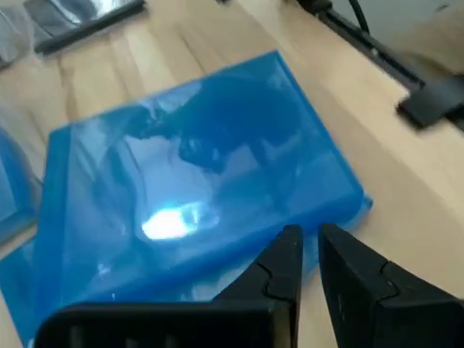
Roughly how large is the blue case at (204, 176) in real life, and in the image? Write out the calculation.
Actual span ≈ 17.4 cm
Endpoints: (35, 239), (327, 132)
Apparent span = √((327 − 35)² + (239 − 132)²) = 311 px
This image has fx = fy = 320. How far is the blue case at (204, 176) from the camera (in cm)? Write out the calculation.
Depth = focal length × actual span / apparent span = 320 × 17.4 / 311 = 17.9 cm
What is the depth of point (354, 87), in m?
0.24
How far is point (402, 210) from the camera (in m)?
0.18
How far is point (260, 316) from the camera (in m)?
0.04
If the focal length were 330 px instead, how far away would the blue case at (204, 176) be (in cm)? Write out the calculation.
Depth = focal length × actual span / apparent span = 330 × 17.4 / 311 = 18.5 cm
